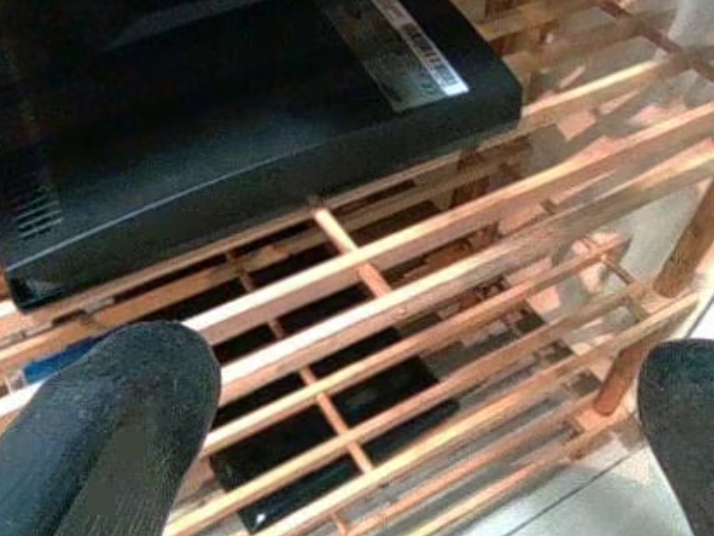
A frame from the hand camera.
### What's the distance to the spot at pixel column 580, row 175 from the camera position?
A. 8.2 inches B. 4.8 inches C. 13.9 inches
C

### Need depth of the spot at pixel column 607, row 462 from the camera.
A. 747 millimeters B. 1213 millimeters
A

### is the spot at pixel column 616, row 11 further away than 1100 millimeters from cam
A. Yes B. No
B

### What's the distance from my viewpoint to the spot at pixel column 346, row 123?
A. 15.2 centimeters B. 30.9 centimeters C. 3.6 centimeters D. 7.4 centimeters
B

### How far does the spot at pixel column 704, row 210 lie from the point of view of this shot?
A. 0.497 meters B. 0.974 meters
A

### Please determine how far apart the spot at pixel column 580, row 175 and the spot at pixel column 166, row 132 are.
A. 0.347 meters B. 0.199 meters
B

